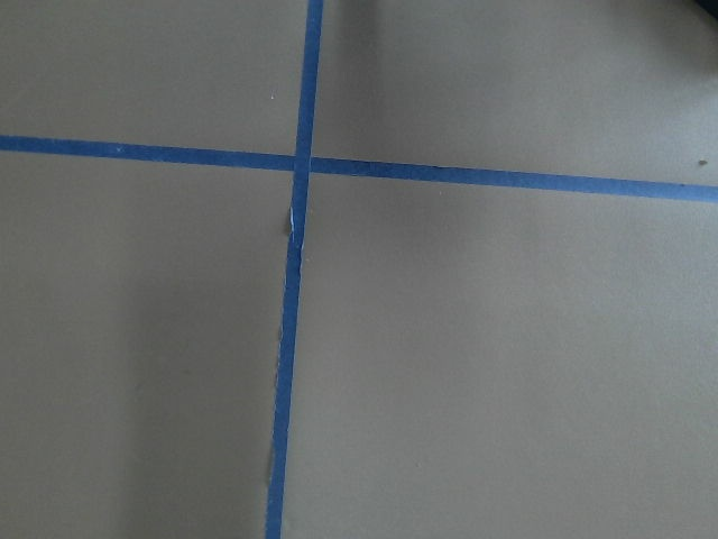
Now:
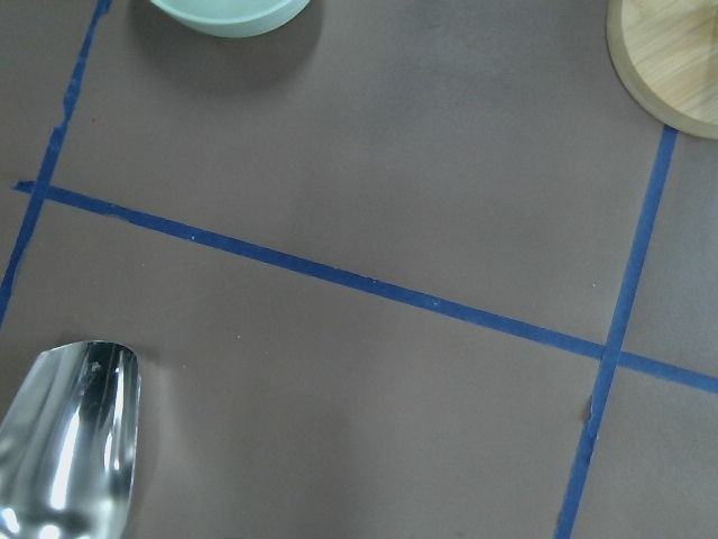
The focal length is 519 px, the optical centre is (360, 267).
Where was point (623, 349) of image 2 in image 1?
[313, 156]
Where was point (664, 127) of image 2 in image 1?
out of view
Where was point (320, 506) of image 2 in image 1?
[43, 374]
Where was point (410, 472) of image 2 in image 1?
[125, 320]
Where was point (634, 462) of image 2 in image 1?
[344, 263]
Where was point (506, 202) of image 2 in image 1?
[171, 34]
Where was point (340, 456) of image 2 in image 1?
[53, 320]
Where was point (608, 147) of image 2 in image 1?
out of view
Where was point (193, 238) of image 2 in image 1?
out of view
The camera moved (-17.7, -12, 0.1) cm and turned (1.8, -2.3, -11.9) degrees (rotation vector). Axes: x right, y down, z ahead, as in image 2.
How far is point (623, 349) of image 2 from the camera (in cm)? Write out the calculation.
In image 1: (313, 156)
Lens distortion: small
Corrected for the turn = (313, 156) rotated by (-1.8, 2.3, 11.9) degrees = (356, 168)
Shift in x = 356 − 623 = -267 px
Pixels from centre = 356 − 360 = -4 px
Depth = (focal length × move right − pixels from centre × move ahead) / shift = (519 × (-17.7) − (-4) × 0.1) / (-267) = (-9186.3 − (-0.4)) / (-267) = -9185.9 / (-267) = 34.4 cm
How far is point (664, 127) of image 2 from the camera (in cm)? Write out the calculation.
In image 1: out of view, so can't triangulate
Estimated depth ≈ 35.1 cm
